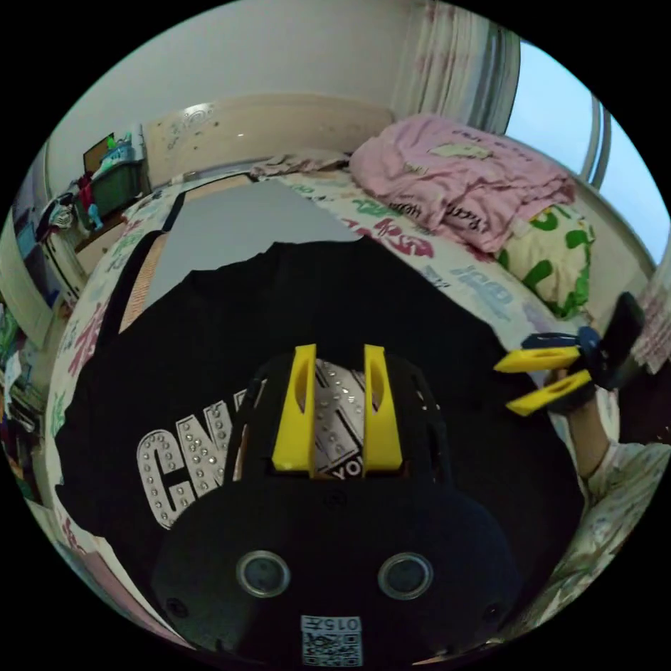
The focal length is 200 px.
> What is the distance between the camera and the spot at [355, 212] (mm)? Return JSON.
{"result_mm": 600}
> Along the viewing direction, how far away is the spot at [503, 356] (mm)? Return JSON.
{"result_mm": 273}
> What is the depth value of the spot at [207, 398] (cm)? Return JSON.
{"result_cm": 20.6}
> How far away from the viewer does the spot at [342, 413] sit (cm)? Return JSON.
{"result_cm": 21.3}
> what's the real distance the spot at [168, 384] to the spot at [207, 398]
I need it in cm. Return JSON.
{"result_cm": 6.8}
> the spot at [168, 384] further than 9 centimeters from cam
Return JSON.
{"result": true}
